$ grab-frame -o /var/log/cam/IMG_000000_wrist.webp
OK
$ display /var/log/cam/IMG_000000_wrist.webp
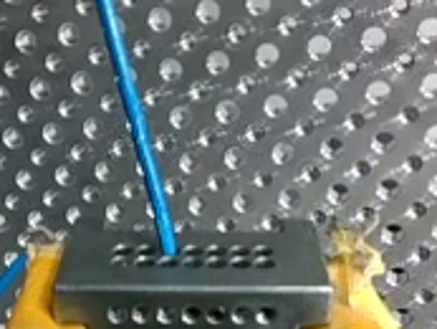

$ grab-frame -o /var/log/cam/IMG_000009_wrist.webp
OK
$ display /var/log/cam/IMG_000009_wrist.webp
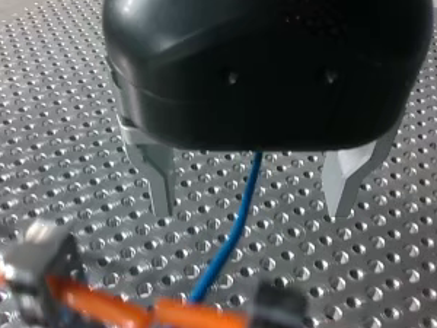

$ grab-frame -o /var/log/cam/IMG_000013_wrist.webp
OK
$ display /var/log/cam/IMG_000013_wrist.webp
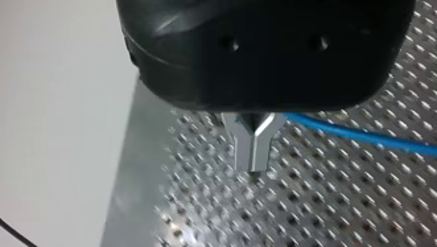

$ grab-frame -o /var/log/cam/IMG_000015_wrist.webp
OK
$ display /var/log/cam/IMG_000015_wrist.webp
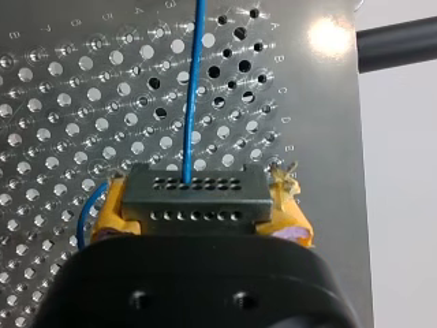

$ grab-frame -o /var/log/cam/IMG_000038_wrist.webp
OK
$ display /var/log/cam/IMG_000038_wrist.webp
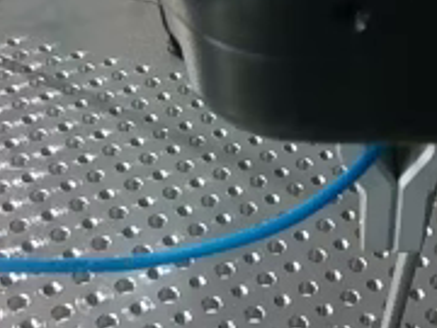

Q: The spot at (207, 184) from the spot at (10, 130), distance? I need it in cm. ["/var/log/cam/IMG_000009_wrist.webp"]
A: The real-world distance between the spot at (207, 184) and the spot at (10, 130) is approximately 16.7 cm.
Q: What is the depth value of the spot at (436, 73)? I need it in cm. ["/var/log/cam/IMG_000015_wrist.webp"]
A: The spot at (436, 73) sits 34.2 cm from the camera.
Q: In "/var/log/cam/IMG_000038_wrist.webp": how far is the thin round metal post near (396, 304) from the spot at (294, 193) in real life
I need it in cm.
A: The distance separating the spot at (294, 193) and the thin round metal post near (396, 304) is roughly 11.0 cm.
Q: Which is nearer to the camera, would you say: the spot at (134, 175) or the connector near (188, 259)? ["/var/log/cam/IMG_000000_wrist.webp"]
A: Of the two, the spot at (134, 175) and the connector near (188, 259), the one nearest the camera is the connector near (188, 259).
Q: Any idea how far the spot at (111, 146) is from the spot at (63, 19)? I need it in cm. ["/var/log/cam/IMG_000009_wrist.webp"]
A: The actual distance between the spot at (111, 146) and the spot at (63, 19) is close to 26.1 cm.
